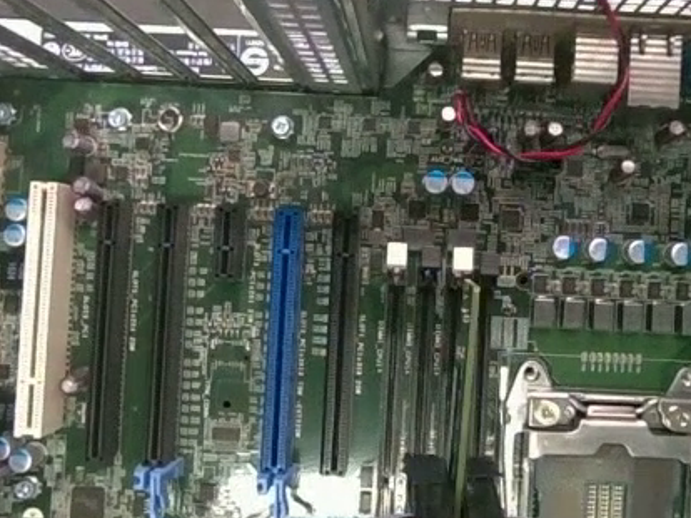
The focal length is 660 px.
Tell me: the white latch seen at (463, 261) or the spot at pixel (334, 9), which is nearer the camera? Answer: The spot at pixel (334, 9).
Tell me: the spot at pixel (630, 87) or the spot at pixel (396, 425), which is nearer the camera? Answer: The spot at pixel (630, 87).
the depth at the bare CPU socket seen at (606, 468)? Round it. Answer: Approximately 23 cm.
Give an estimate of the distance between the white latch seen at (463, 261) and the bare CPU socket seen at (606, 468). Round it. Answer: Approximately 9 cm.
